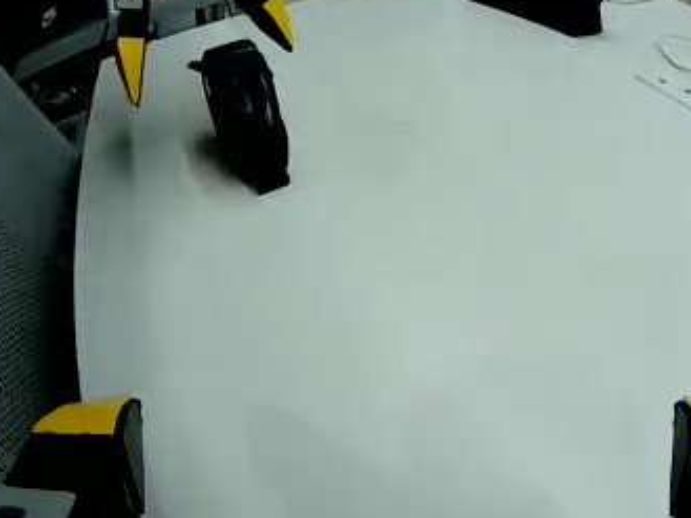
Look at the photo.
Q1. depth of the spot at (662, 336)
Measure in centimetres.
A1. The depth is 19.6 centimetres.

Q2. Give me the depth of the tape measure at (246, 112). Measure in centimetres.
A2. Roughly 27.3 centimetres from the viewpoint.

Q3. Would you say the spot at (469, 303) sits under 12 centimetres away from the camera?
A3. No

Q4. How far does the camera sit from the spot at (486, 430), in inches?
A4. 7.1 inches or so.

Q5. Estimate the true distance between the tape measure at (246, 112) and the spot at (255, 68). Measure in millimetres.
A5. 31 millimetres

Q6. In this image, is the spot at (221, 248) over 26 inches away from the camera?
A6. No

